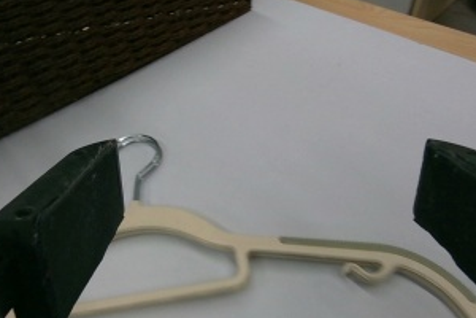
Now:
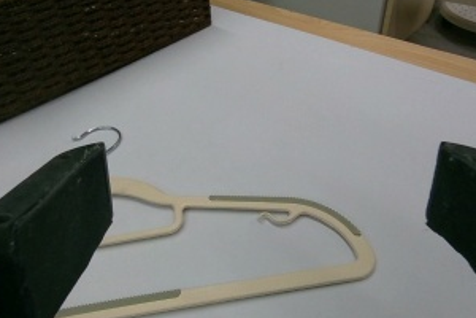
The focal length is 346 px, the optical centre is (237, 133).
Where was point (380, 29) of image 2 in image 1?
[410, 8]
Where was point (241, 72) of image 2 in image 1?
[294, 72]
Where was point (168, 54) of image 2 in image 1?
[206, 46]
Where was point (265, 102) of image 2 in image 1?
[327, 113]
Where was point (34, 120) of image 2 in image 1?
[58, 126]
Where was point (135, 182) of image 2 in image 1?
[186, 215]
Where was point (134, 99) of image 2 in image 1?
[172, 103]
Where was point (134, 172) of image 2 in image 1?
[182, 201]
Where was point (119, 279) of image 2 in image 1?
out of view
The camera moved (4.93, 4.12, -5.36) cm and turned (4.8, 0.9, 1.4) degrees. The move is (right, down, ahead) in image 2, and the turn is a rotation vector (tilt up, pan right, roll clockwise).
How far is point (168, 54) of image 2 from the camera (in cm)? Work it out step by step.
Match in image 1: (206, 46)
Lens distortion: small
Without the rotation = (206, 46) rotated by (-4.8, -0.9, -1.4) degrees = (199, 77)
Disparity in x = 199 - 168 = 31 px
Pixels from centre = 199 - 237 = -38 px
Depth = (focal length × move right - pixels from centre × move ahead) / disparity = (346 × 4.93 - (-38) × (-5.36)) / 31 = (1705.78 - 203.68) / 31 = 1502.1 / 31 = 48.5 cm
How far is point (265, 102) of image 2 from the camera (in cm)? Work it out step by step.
Match in image 1: (327, 113)
Lens distortion: small
Without the rotation = (327, 113) rotated by (-4.8, -0.9, -1.4) degrees = (321, 140)
Disparity in x = 321 - 265 = 56 px
Pixels from centre = 321 - 237 = 84 px
Depth = (focal length × move right - pixels from centre × move ahead) / disparity = (346 × 4.93 - 84 × (-5.36)) / 56 = (1705.78 - (-450.24)) / 56 = 2156.02 / 56 = 38.5 cm
